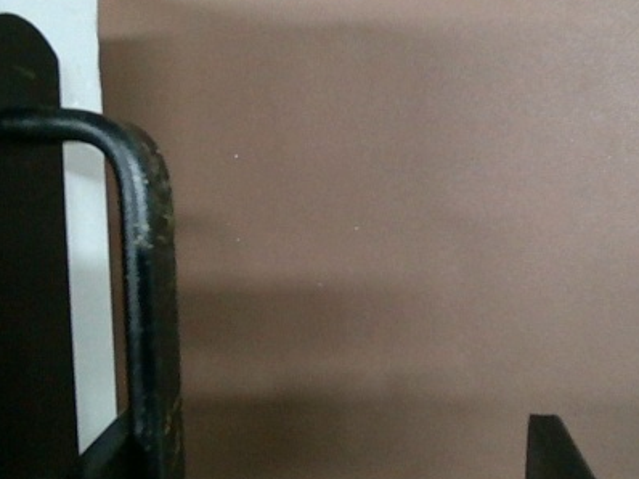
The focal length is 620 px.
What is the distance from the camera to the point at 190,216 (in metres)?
0.30

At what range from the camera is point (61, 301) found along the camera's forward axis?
17.2cm

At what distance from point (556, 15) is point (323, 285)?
156mm

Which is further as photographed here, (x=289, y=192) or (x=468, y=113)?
(x=289, y=192)

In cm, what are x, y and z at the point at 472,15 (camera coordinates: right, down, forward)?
(6.7, -9.8, 26.2)

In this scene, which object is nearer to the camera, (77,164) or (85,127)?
(85,127)

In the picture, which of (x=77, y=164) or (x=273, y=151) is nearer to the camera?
(x=77, y=164)

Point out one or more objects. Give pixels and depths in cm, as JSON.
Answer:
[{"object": "black handle", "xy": [151, 354], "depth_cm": 13.4}]

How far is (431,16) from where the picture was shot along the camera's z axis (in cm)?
26.6

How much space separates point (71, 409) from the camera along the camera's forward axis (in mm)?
173

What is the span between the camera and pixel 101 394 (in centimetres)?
18.6

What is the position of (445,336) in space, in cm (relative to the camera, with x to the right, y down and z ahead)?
(5.6, 4.3, 27.4)

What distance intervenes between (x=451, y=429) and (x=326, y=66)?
17.2 centimetres

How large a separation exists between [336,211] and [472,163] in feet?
0.21

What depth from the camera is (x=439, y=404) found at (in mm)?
276

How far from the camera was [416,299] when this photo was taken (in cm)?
27.6

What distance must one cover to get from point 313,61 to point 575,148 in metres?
0.12

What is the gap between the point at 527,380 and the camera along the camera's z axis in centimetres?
26.7
